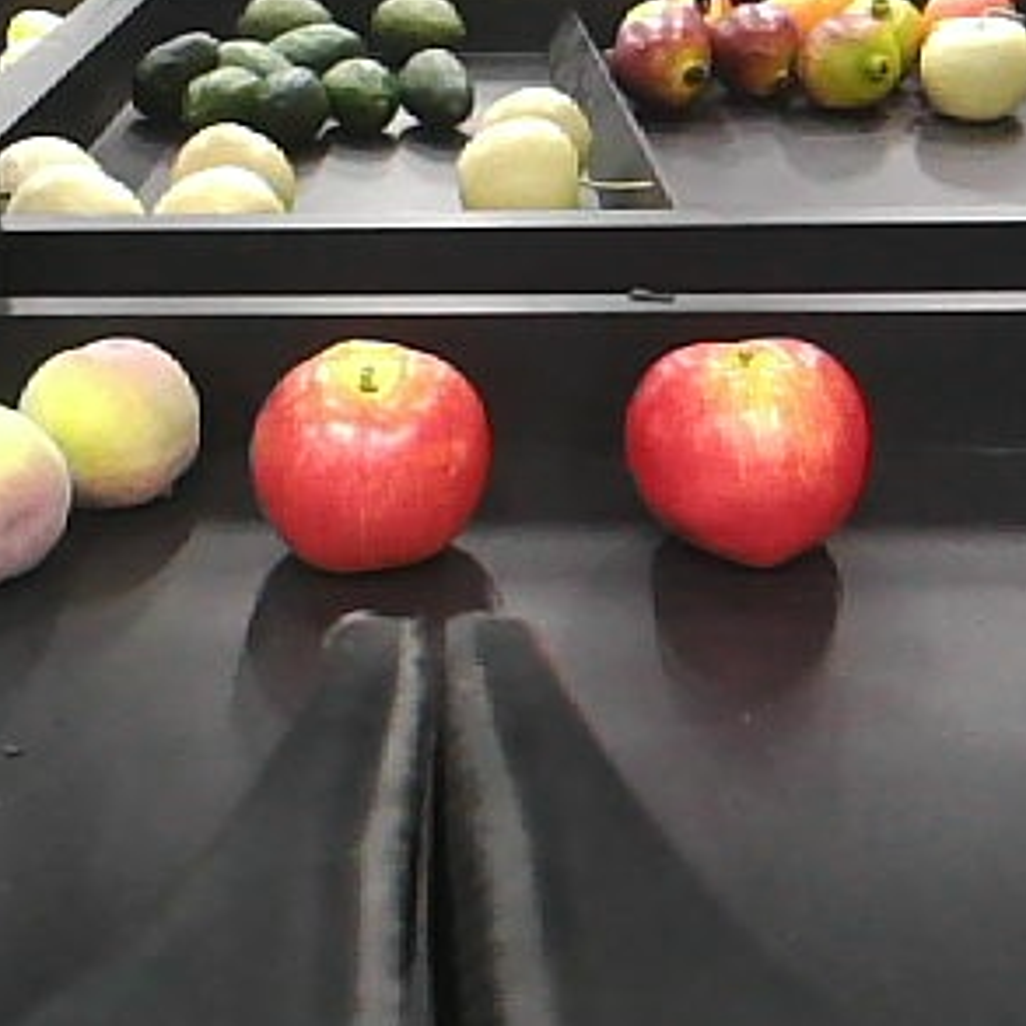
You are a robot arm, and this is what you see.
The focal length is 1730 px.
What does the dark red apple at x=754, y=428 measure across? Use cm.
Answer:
9.5
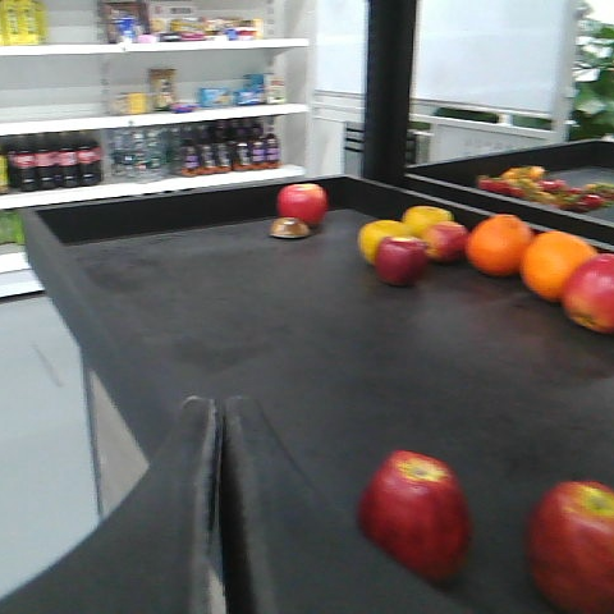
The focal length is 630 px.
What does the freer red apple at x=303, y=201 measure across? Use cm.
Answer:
9.5
